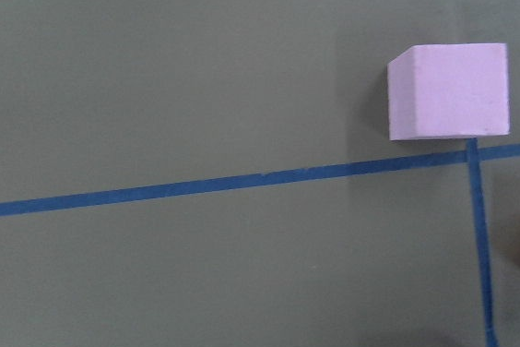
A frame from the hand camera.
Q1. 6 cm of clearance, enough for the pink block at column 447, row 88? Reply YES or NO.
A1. NO.

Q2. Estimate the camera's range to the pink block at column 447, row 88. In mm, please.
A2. It's roughly 279 mm from the lens.

